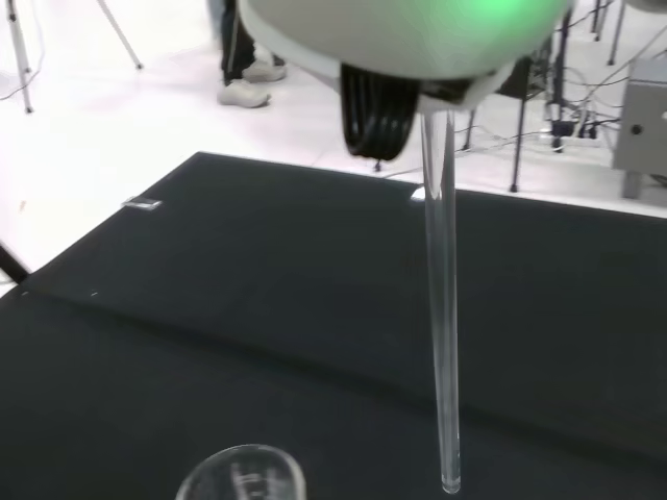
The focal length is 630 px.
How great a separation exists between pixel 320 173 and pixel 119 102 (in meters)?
2.658

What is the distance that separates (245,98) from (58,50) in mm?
1700

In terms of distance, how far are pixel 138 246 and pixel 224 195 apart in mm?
137

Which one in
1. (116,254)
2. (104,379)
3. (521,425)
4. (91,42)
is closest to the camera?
(521,425)

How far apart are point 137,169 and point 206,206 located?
1.916m

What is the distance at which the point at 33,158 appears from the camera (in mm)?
2730

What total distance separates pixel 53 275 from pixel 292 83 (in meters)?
2.696

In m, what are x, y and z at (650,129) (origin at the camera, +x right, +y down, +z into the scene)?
(1.022, -0.396, 2.092)

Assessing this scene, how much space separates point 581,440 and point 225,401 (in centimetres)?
27.8

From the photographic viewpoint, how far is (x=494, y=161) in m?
2.427

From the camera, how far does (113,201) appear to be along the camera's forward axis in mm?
2376

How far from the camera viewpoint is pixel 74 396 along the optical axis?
54.6cm

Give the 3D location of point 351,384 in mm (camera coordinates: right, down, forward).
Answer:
(13, 112, 533)

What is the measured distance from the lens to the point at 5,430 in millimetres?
519

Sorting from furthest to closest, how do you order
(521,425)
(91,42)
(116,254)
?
(91,42)
(116,254)
(521,425)

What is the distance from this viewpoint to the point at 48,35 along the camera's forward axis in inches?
159.56

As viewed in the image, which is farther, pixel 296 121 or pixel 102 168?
pixel 296 121

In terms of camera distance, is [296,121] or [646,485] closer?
[646,485]

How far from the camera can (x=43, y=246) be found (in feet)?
7.067

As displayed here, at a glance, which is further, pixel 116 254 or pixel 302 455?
pixel 116 254

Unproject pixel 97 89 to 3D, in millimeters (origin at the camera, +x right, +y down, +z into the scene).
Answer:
(-1257, -854, 3377)

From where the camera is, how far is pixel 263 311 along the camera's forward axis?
619 millimetres

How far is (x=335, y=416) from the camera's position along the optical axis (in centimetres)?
50.8
